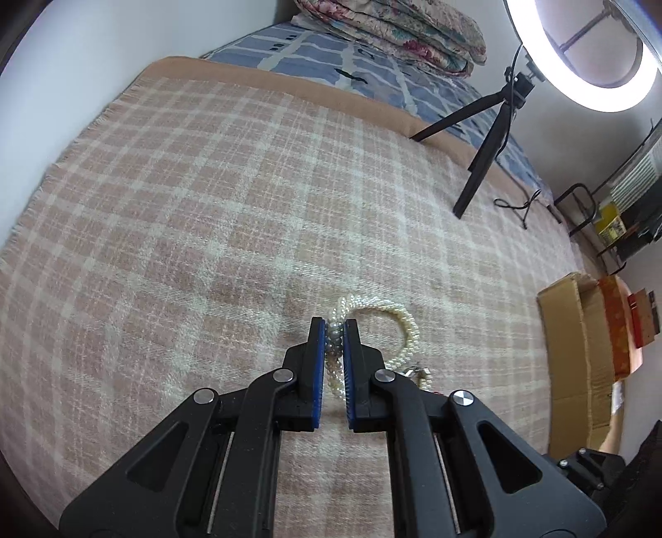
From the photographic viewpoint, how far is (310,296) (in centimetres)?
17.1

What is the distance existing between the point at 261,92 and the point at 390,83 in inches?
14.54

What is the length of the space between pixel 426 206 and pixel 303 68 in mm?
370

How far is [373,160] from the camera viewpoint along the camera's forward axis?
0.876 feet

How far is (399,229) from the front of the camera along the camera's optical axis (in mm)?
228

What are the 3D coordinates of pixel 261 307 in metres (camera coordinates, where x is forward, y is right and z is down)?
(0.157, -0.045, 0.029)

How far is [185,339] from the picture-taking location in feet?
0.43

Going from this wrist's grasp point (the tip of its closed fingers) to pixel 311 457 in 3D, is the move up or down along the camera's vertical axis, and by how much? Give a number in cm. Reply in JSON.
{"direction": "down", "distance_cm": 8.4}

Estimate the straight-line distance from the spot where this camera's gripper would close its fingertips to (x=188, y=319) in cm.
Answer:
8.8

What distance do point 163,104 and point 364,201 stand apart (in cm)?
27.0

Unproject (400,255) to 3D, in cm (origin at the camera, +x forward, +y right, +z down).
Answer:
(21.4, 5.9, -0.5)

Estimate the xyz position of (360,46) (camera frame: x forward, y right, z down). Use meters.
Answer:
(0.627, 0.096, -0.716)

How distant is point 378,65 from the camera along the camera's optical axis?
0.54 meters

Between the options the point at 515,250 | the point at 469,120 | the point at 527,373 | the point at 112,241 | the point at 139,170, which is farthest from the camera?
the point at 469,120

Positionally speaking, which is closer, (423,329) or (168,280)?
(168,280)

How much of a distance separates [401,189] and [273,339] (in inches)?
7.84

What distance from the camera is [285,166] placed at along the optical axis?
8.65 inches

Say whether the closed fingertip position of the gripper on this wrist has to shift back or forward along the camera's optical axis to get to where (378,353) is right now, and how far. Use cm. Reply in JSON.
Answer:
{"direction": "back", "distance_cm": 3.2}

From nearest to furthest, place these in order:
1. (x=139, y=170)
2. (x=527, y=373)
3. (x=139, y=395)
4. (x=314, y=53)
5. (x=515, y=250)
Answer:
(x=139, y=395) < (x=139, y=170) < (x=527, y=373) < (x=515, y=250) < (x=314, y=53)

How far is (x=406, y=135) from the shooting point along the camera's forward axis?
0.33m

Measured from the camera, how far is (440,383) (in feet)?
0.55

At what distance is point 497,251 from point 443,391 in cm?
19.5

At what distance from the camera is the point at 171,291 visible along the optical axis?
0.14m

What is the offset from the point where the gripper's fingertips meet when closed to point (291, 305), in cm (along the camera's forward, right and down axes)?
(3.3, -2.6, -0.6)

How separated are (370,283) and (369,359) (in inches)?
4.00

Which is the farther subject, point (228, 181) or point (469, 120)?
point (469, 120)

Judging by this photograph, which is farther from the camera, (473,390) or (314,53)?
(314,53)
